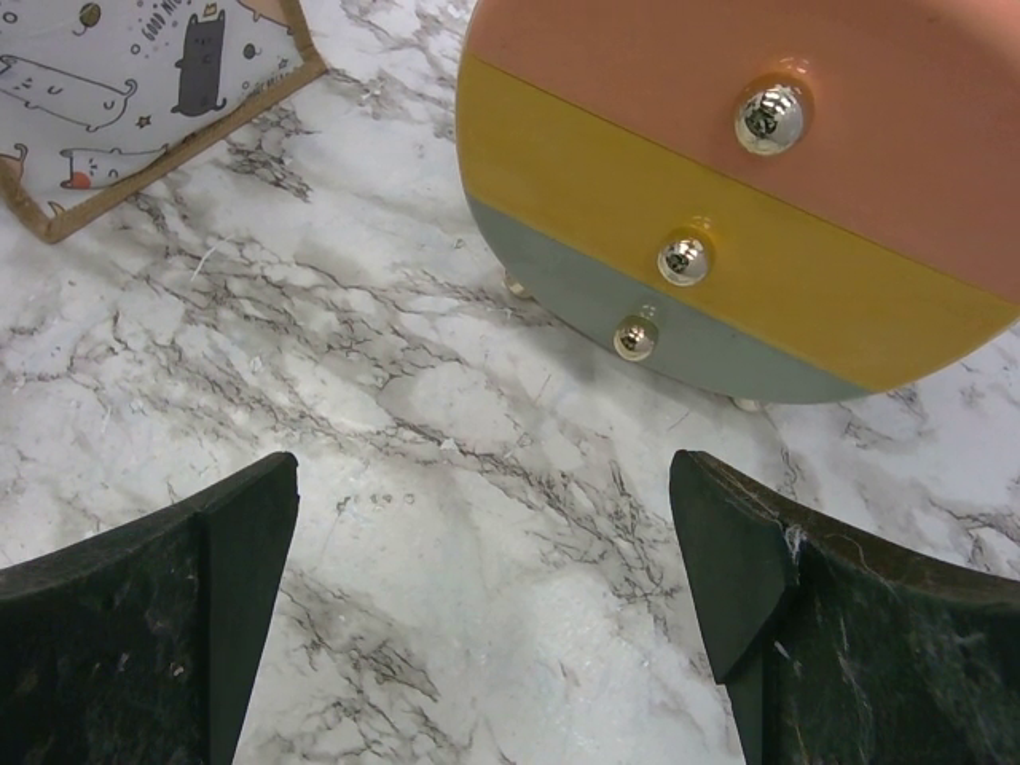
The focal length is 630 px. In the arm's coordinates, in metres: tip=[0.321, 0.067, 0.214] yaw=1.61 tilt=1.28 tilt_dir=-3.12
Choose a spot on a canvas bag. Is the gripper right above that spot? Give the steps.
Canvas bag: pixel (118, 88)
Going straight down, the gripper lands at: (469, 565)
Offset right in the image ≈ -0.204 m
Offset up in the image ≈ 0.253 m
Image right, in the arm's axes = (cos(yaw), sin(yaw)) = (cos(1.61), sin(1.61)) = (-0.039, 0.999)
Image up, in the arm's axes = (-sin(yaw), cos(yaw)) = (-0.999, -0.039)
Move = offset right · image right + offset up · image up = -0.204 · (-0.039, 0.999) + 0.253 · (-0.999, -0.039) = (-0.245, -0.214) m
Goal = tip + move = (0.321, 0.067) + (-0.245, -0.214) = (0.076, -0.147) m
Distance to move = √((-0.245)² + (-0.214)²) = 0.325 m
Lined up (within 0.02 m)? 0.325 ≥ 0.02, so no
